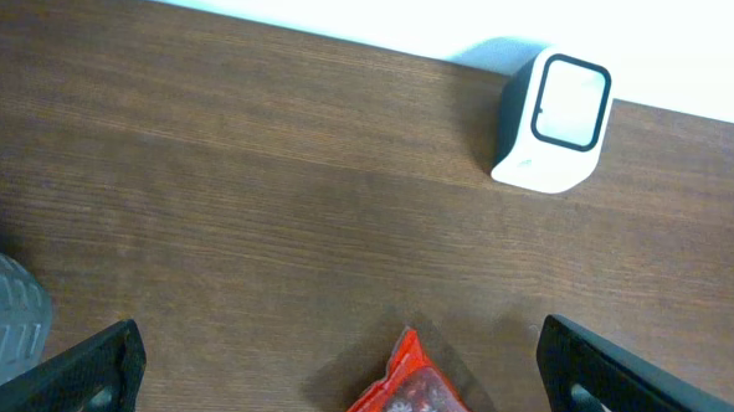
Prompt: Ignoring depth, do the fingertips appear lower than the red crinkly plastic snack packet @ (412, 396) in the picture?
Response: no

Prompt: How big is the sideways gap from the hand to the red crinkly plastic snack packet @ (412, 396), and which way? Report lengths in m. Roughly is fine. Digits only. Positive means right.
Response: 0.06

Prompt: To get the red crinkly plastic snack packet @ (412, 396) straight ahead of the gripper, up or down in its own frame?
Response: down

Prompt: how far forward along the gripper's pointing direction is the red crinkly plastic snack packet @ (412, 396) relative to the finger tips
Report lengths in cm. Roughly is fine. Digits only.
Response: 15

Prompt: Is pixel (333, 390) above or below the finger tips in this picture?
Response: below

